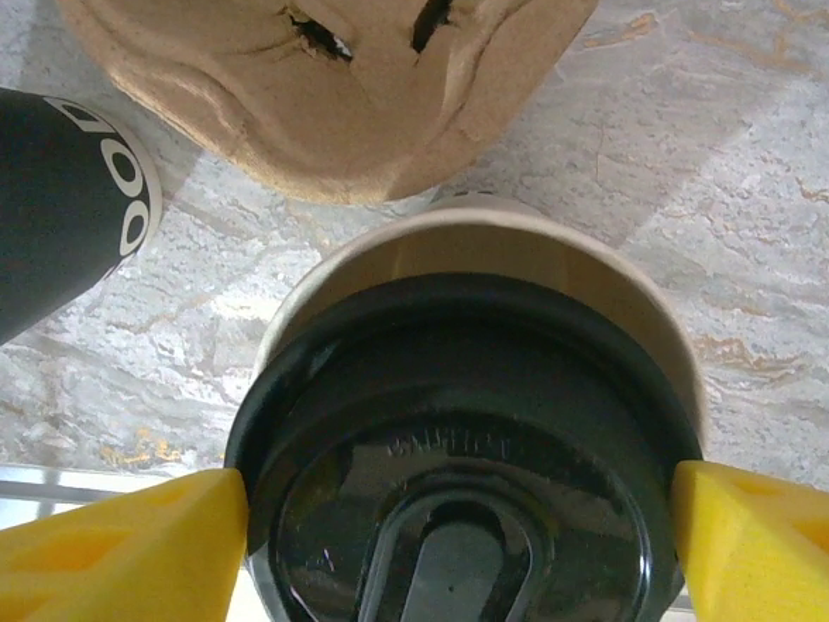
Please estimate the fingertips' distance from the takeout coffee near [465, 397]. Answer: 2.3 centimetres
